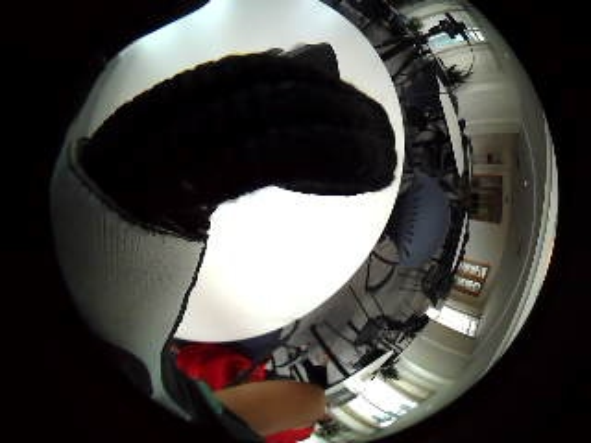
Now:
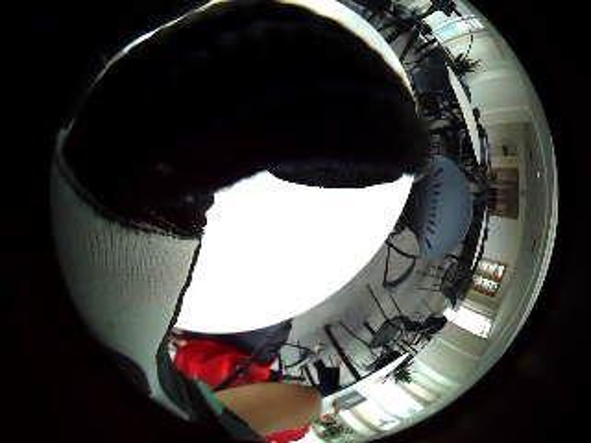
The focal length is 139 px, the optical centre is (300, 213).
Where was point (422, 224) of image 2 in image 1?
[401, 234]
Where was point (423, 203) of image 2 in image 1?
[404, 217]
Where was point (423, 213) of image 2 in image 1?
[403, 224]
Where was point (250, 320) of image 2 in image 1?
[255, 327]
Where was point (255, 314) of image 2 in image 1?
[260, 322]
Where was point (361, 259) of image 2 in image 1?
[346, 273]
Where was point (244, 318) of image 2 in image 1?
[251, 326]
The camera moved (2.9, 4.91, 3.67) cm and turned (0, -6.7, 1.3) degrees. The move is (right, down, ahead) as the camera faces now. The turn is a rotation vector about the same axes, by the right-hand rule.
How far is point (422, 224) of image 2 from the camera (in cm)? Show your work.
Same point in image 1: (401, 234)
Lens distortion: too large to triangulate
Depth: about 50.9 cm
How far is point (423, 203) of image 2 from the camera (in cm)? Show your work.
Same point in image 1: (404, 217)
Lens distortion: too large to triangulate
Depth: about 50.4 cm
